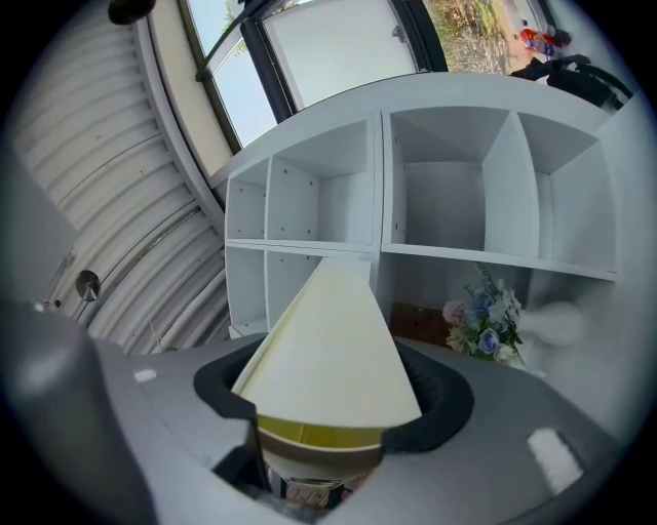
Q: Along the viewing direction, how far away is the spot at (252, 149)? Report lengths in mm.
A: about 642 mm
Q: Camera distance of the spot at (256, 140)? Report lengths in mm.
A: about 599 mm
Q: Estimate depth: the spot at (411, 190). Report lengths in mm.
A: about 466 mm
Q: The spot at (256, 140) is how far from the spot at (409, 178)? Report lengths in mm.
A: about 713 mm
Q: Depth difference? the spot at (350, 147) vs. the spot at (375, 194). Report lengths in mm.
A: about 92 mm
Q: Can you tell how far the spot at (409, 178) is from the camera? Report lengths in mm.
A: about 442 mm
